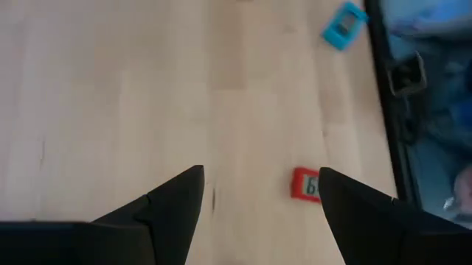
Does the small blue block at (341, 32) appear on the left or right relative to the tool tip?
Right!
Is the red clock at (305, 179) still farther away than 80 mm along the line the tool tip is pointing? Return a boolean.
True
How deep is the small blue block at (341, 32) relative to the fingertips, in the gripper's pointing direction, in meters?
The small blue block at (341, 32) is 0.25 m ahead.
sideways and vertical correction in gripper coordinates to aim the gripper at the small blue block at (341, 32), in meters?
The sideways and vertical offset from the gripper's axis to the small blue block at (341, 32) is 0.13 m to the right and 0.08 m up.
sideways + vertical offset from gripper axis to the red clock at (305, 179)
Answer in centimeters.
To line the gripper up with the red clock at (305, 179) in its own frame, it should move 6 cm to the right and 8 cm down.
